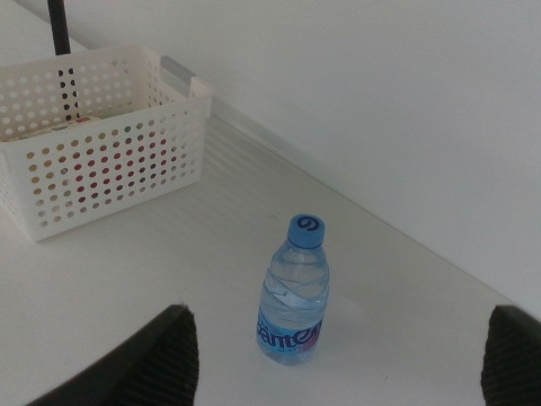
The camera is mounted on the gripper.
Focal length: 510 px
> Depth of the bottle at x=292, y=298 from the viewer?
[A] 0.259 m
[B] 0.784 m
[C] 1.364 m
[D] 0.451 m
D
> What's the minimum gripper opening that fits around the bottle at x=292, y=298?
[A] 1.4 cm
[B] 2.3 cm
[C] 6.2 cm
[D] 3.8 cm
C
